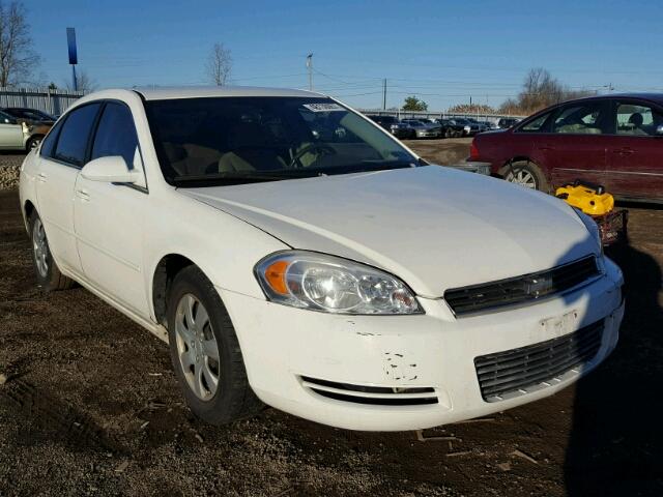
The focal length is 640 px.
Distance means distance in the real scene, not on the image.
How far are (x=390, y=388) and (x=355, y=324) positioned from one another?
10.8 inches

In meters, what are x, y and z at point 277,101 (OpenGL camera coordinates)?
(-0.35, 0.94, -4.06)

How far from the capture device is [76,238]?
400 centimetres

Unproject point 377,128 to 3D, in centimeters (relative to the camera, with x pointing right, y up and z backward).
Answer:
(32, 83, -441)

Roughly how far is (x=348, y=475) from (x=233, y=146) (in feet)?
6.32

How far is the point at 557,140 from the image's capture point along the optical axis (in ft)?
26.8

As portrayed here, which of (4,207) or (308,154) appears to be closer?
(308,154)

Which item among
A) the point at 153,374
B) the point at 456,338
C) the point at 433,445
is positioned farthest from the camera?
the point at 153,374

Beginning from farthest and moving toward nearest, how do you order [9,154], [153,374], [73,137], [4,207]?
1. [9,154]
2. [4,207]
3. [73,137]
4. [153,374]

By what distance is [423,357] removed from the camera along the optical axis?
2.27 meters

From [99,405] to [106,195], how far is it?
3.81 ft

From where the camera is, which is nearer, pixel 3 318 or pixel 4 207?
pixel 3 318

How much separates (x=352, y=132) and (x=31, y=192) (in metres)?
2.52

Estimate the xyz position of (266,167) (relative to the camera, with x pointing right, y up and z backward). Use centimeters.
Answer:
(-36, 45, -353)

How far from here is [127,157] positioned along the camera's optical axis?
356 centimetres

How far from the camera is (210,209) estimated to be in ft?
9.30

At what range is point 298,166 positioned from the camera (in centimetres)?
365

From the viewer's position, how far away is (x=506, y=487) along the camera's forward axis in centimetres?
244

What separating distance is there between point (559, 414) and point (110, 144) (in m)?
2.93

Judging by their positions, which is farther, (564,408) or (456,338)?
(564,408)

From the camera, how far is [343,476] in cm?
252

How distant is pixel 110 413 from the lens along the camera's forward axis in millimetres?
3072

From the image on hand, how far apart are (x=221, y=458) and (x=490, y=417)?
4.14 ft
